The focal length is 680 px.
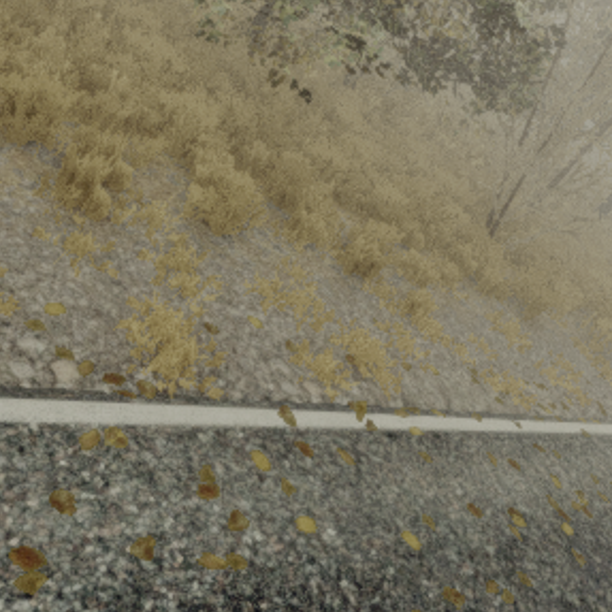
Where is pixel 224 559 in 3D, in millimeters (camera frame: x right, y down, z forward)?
(-382, 1281, 3916)

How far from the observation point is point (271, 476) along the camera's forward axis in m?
4.58

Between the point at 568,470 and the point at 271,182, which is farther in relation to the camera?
the point at 271,182

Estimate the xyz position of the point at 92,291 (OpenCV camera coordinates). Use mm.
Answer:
(-1476, -150, 5172)

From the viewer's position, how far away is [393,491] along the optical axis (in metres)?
5.13

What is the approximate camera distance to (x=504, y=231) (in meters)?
12.8

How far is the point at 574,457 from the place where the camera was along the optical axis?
23.9 feet

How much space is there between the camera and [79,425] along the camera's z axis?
13.4 feet

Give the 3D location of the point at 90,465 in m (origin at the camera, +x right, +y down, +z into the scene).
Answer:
(-1.07, 0.78, 3.91)

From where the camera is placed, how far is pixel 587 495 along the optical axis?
6767 mm

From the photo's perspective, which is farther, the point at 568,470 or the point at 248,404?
the point at 568,470

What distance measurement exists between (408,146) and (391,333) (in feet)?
23.2

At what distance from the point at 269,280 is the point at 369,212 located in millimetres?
3560

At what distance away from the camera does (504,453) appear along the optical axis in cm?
650

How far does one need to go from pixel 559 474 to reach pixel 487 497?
147 centimetres

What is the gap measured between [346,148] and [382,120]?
433 centimetres

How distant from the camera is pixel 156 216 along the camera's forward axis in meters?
6.11

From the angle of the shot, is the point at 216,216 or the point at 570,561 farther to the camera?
the point at 216,216

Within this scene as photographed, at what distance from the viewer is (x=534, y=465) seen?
6633mm

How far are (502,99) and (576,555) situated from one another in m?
8.73

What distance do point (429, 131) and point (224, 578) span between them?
1292 centimetres

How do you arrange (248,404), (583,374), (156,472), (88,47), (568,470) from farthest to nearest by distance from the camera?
1. (583,374)
2. (88,47)
3. (568,470)
4. (248,404)
5. (156,472)

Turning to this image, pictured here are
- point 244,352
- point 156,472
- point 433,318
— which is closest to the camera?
point 156,472
